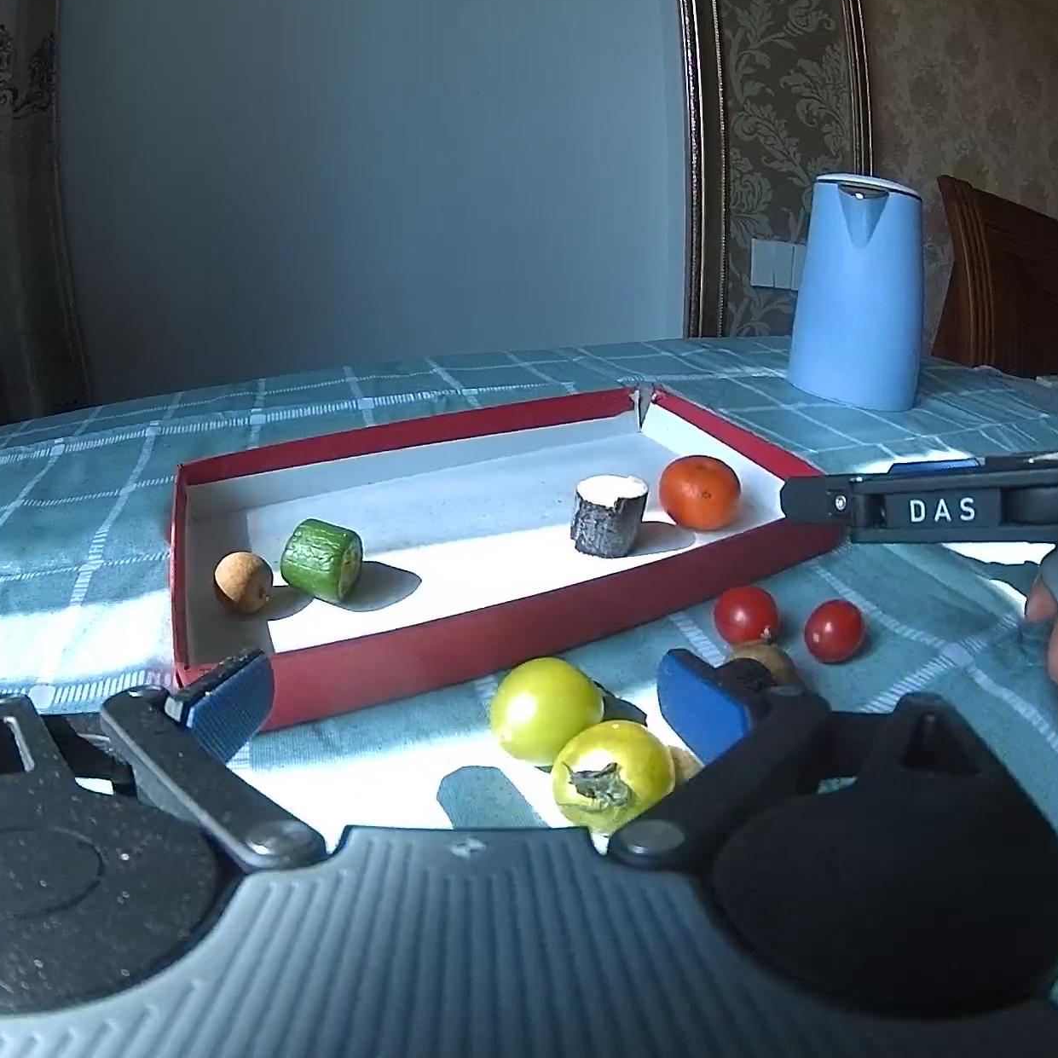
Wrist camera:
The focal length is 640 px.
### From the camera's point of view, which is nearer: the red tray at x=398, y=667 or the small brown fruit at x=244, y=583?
The red tray is nearer.

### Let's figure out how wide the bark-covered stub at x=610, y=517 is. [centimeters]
About 3.3 cm.

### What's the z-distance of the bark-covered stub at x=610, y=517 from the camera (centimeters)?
About 29.0 cm from the camera.

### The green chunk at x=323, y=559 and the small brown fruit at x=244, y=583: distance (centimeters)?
Approximately 3.5 cm.

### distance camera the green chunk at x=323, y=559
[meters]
Looks like 0.255 m.

